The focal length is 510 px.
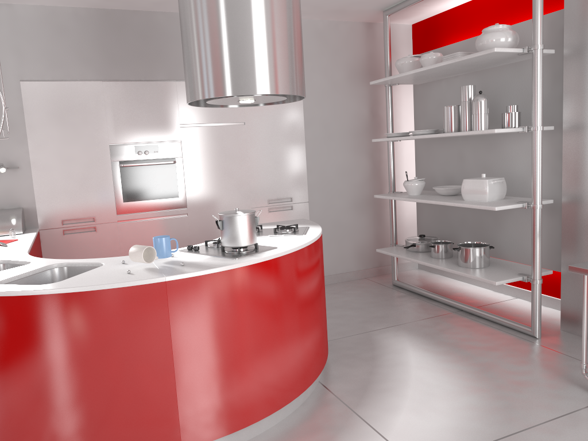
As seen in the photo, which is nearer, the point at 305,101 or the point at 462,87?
the point at 462,87

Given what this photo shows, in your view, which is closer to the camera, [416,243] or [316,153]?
[416,243]

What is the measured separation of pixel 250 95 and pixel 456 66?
74.2 inches

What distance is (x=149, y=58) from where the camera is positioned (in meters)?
4.30

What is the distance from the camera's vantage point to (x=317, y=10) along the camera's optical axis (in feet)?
14.9

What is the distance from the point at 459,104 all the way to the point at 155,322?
3333 mm

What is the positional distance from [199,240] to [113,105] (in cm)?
136

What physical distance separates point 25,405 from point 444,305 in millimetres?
3241

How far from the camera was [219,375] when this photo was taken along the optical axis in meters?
2.29

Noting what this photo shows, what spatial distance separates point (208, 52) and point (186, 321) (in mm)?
1281

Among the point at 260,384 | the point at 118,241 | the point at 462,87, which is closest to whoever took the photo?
the point at 260,384

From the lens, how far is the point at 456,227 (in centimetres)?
458

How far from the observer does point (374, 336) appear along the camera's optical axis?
3.71 m

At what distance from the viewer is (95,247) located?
4.27 metres

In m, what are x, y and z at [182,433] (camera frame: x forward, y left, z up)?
(2.23, 0.49, -0.94)

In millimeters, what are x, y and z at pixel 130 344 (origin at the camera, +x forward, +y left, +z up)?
(2116, 679, -516)

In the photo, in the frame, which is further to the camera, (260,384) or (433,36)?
(433,36)

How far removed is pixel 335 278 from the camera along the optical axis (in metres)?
5.22

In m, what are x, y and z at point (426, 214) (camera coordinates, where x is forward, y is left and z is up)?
(4.95, -1.29, 0.06)

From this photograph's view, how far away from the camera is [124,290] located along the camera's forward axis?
208cm

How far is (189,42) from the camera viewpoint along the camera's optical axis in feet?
8.35

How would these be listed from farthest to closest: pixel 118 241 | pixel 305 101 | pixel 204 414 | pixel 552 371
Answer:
pixel 305 101
pixel 118 241
pixel 552 371
pixel 204 414

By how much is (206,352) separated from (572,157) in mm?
2696
